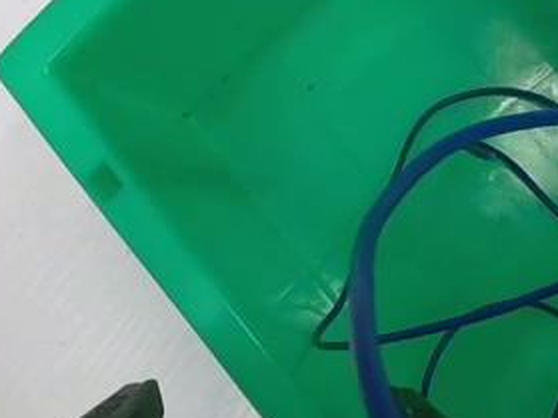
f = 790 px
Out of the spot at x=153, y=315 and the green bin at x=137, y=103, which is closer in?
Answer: Looks like the green bin at x=137, y=103.
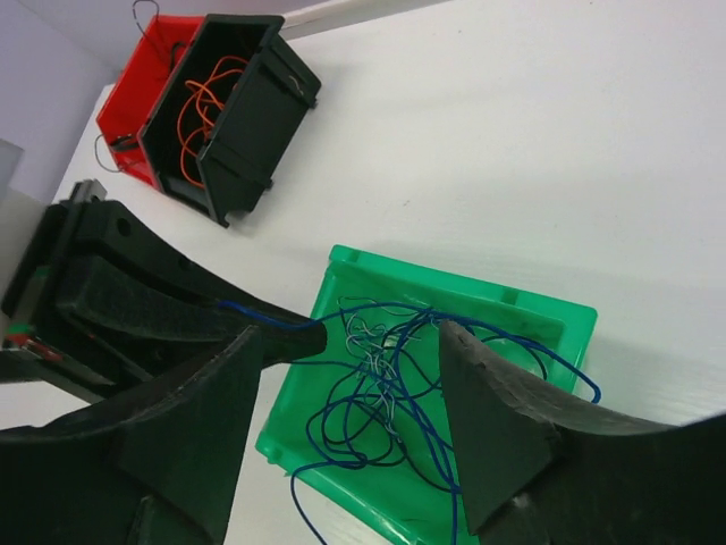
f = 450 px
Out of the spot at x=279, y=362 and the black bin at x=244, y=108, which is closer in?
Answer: Looks like the spot at x=279, y=362.
